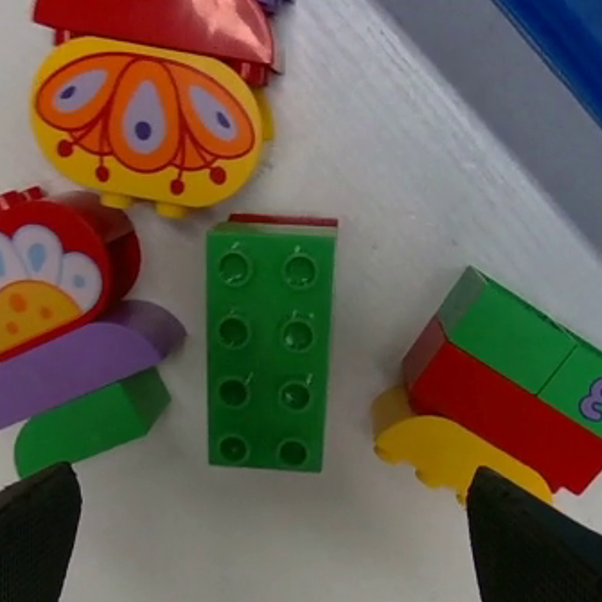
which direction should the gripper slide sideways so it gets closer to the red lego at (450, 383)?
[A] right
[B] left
A

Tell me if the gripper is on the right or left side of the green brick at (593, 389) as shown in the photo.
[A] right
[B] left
B

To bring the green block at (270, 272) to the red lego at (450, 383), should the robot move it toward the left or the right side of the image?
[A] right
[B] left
A

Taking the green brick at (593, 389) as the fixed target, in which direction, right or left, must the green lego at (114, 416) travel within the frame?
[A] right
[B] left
A

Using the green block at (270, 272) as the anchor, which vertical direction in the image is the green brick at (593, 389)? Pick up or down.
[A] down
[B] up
A

